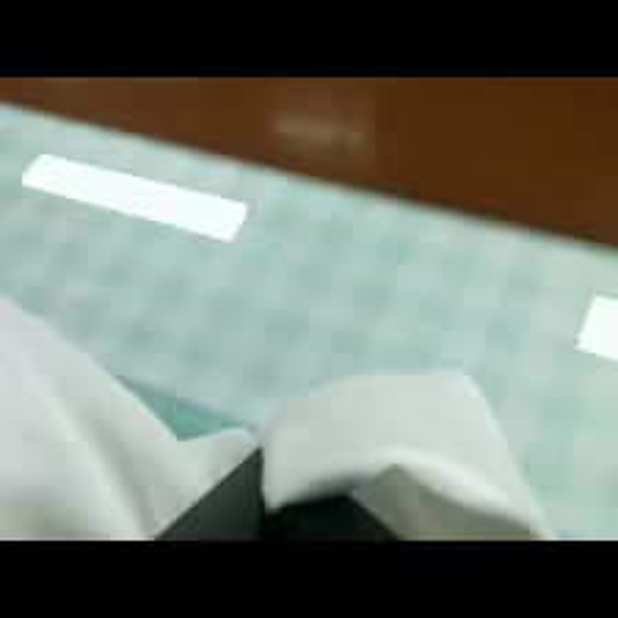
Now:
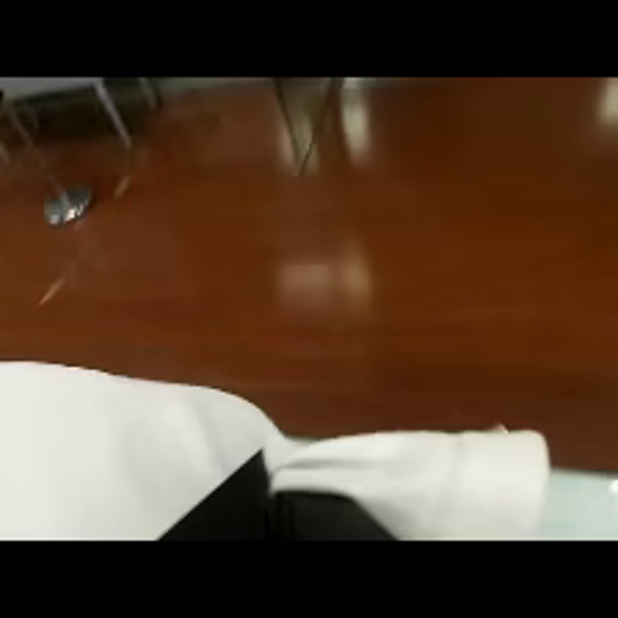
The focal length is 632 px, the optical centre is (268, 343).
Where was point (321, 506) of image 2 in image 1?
on the gripper
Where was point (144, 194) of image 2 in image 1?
out of view
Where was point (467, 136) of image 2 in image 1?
out of view
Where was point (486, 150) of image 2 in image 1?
out of view
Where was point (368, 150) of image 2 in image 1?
out of view
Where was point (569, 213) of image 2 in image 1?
out of view
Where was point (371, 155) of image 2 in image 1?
out of view
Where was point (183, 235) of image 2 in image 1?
out of view
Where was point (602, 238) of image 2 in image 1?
out of view
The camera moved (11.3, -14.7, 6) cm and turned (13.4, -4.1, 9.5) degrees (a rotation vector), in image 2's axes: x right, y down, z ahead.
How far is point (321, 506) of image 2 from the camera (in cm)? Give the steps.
Same point in image 1: it moves with the camera, so can't triangulate
Depth by eye ~ 14.9 cm
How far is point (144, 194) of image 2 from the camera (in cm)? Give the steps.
Same point in image 1: out of view, so can't triangulate
Depth by eye ~ 127.3 cm
